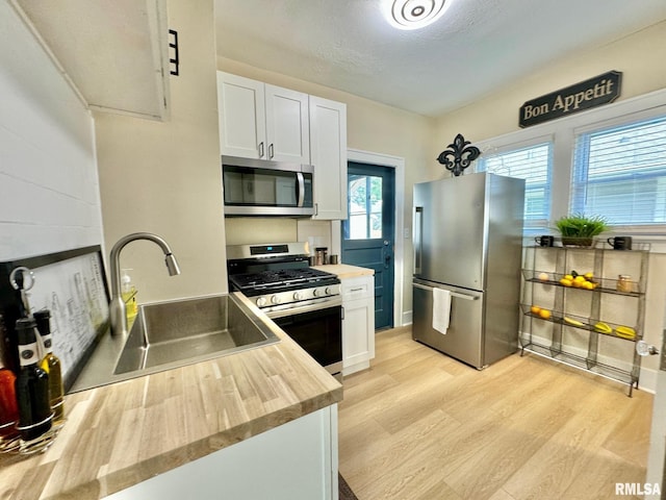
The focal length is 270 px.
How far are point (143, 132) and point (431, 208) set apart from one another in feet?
7.72

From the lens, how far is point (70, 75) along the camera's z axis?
0.91 meters

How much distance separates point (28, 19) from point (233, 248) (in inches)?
63.2

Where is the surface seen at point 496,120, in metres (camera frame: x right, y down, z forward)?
(1.74, -1.37, 2.89)

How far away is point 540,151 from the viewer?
262 cm

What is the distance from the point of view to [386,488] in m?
1.34

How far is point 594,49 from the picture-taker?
2.20 m

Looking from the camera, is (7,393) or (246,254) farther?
(246,254)

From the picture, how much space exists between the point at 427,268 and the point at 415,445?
1.62m

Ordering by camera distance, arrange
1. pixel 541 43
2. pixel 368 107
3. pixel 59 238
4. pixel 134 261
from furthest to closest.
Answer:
pixel 368 107, pixel 541 43, pixel 134 261, pixel 59 238

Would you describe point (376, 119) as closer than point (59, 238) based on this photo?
No

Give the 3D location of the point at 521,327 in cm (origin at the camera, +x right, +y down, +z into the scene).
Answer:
(193, 79, 279)

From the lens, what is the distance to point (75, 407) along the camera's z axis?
578 mm

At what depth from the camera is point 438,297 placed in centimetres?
263

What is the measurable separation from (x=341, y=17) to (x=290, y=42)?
446 mm

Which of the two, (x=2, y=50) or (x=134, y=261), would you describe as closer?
(x=2, y=50)

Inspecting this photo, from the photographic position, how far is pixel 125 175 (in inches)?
51.8

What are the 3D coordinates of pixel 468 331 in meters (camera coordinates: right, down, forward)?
(1.21, 0.73, 2.44)

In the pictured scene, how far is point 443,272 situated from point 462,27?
191 cm

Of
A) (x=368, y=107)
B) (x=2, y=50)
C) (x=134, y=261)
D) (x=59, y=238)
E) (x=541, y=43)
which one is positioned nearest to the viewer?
(x=2, y=50)

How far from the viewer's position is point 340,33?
194 centimetres

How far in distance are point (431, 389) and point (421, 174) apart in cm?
249

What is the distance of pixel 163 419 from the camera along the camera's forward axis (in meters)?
0.55
